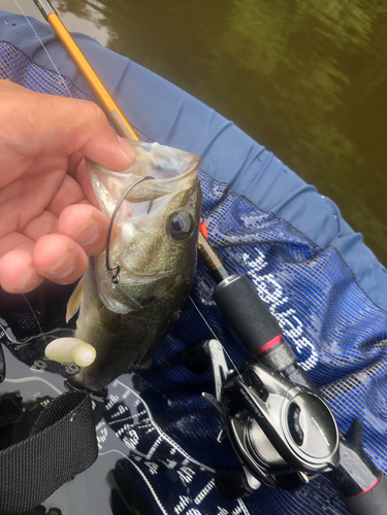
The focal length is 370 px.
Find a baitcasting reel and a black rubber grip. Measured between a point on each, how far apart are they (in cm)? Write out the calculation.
Baitcasting reel: pixel (268, 426), depth ≈ 18.8 cm
Black rubber grip: pixel (247, 312), depth ≈ 23.0 cm
Offset across the image ≈ 5.2 cm
Depth offset = 23.0 - 18.8 = 4.2 cm
Distance = sqrt(offset across the image^2 + depth offset^2) = sqrt(5.2^2 + 4.2^2) = 6.7 cm
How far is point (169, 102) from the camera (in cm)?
31.9
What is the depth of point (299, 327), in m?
0.261
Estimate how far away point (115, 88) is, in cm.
31.0
